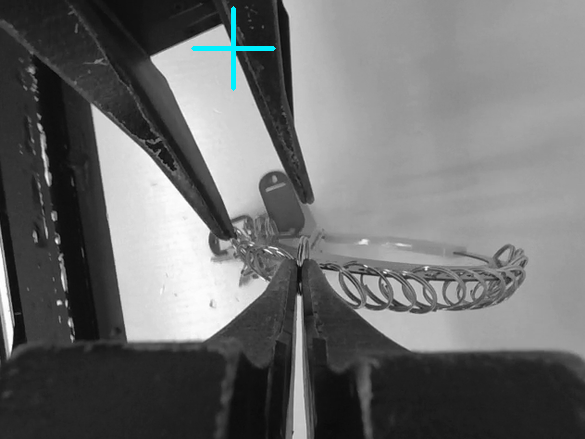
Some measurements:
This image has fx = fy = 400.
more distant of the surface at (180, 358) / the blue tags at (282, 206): the blue tags at (282, 206)
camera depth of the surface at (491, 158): 0.253 m
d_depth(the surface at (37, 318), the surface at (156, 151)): 0.184 m
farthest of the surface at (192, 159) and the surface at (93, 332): the surface at (93, 332)
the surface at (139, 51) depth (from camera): 0.135 m
